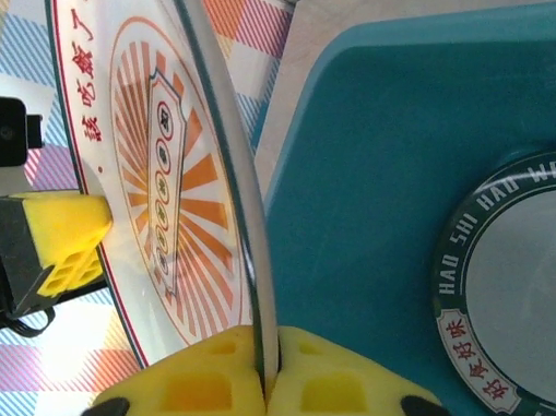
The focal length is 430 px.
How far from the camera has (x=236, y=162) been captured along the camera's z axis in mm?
65

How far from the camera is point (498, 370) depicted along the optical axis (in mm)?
302

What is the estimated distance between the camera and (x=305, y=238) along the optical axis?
31.3cm

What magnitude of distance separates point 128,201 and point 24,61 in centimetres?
59.2

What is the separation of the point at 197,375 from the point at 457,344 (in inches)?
11.88

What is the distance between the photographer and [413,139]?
309 millimetres

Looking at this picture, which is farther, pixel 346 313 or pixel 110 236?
pixel 346 313

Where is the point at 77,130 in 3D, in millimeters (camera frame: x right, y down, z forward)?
(-95, -37, 196)

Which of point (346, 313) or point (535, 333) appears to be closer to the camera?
point (535, 333)

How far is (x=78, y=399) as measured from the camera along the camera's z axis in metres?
0.788

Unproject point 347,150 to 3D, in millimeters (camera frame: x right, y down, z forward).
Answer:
(49, -41, 301)

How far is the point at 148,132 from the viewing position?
5.67 inches

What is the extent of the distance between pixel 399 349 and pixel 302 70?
0.476m

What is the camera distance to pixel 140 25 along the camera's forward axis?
119 millimetres

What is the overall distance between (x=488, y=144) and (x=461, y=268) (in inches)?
3.76

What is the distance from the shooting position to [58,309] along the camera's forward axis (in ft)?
2.410

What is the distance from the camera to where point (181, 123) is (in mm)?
118

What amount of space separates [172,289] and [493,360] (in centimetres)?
24.9

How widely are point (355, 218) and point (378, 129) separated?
68 mm

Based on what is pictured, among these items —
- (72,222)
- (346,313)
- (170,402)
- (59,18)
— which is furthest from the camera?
(346,313)

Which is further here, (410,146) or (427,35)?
(410,146)

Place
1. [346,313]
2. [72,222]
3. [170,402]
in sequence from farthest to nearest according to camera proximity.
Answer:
[346,313], [72,222], [170,402]

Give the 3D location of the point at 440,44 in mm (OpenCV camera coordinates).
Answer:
(74, -74, 194)
